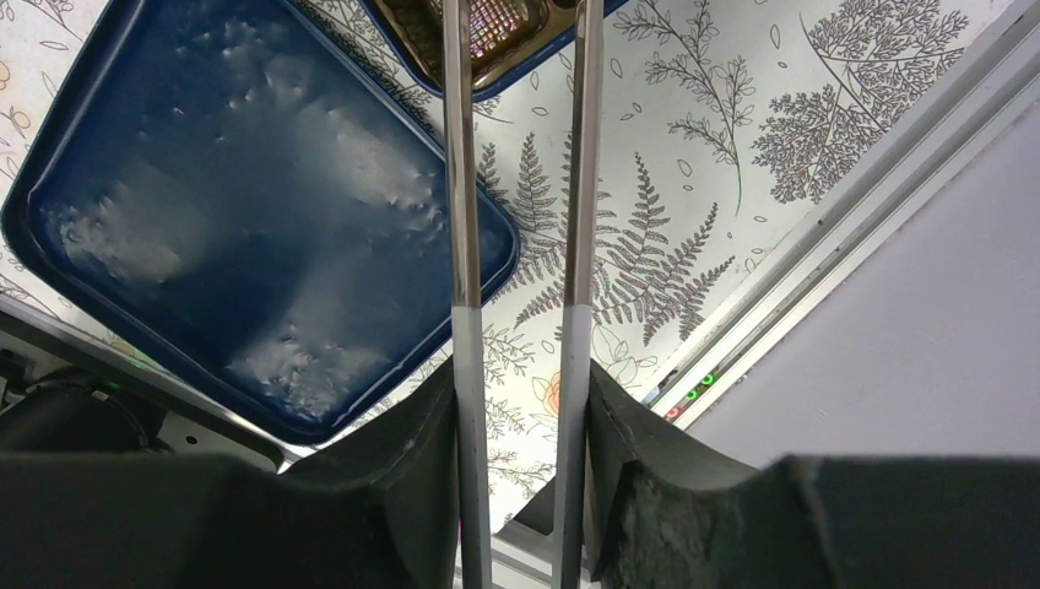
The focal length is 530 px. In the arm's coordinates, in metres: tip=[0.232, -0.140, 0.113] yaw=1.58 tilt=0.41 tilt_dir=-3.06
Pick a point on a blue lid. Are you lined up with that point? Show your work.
Blue lid: pixel (226, 209)
Spot straight below the gripper: (532, 234)
Gap right in the image ≈ -0.142 m
Gap up in the image ≈ 0.013 m
Image right, in the arm's axes = (cos(yaw), sin(yaw)) = (cos(1.58), sin(1.58)) = (-0.009, 1.000)
Image up, in the arm's axes = (-sin(yaw), cos(yaw)) = (-1.000, -0.009)
Move = gap right × image right + gap up × image up = -0.142 × (-0.009, 1.000) + 0.013 × (-1.000, -0.009) = (-0.012, -0.142) m
Target = tip + move = (0.232, -0.140) + (-0.012, -0.142) = (0.220, -0.282) m
Length of the move = √((-0.012)² + (-0.142)²) = 0.143 m
Lined up (within 0.02 m)? 0.143 ≥ 0.02, so no
